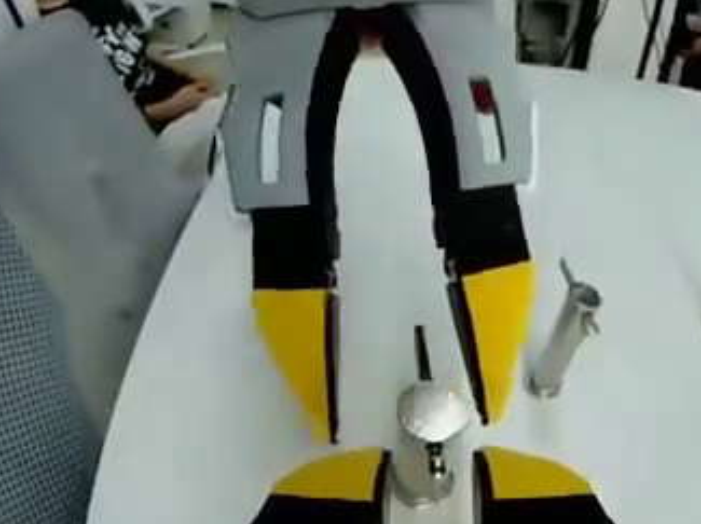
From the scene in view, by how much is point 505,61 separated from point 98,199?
0.226m

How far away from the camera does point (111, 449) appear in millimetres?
177

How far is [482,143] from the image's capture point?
0.382 feet

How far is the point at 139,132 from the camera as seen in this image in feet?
0.888

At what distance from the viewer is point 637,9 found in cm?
147.0

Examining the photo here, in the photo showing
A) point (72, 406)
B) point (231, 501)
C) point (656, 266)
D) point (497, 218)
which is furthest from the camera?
point (656, 266)

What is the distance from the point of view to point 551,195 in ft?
0.963

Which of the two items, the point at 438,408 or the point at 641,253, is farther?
the point at 641,253

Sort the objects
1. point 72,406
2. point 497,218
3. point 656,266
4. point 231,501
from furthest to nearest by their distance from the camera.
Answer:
point 656,266, point 72,406, point 231,501, point 497,218

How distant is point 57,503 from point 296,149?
8.01 inches

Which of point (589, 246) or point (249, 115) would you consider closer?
point (249, 115)

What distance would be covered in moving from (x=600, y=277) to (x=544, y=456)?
12.0cm

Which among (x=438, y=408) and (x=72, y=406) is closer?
(x=438, y=408)

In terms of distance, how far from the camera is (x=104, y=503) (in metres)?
0.158

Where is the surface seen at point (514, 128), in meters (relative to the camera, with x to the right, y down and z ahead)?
(0.045, -0.037, 0.117)

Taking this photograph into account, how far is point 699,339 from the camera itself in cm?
19.6

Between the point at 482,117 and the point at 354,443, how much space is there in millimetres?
135

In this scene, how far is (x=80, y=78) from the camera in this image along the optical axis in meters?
0.227

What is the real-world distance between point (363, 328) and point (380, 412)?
0.046 metres

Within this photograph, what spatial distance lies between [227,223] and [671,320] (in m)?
0.275

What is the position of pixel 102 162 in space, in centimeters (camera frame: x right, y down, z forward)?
(-15.0, -5.7, 24.1)

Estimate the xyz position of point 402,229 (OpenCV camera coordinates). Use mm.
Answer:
(31, -20, 274)

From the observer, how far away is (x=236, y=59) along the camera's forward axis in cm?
12.0
